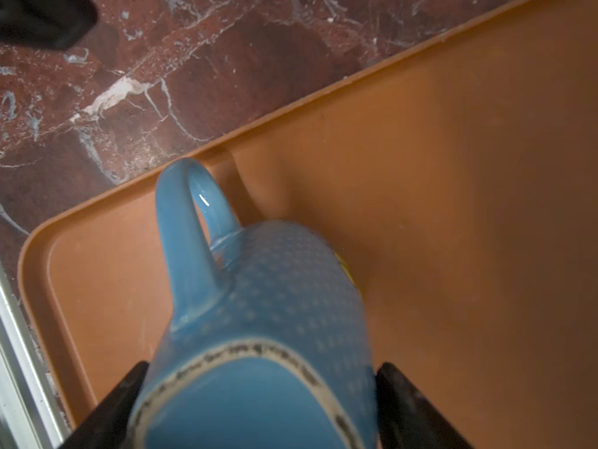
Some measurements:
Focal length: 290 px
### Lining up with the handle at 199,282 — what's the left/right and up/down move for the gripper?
Left: 1.5 cm, up: 3.6 cm.

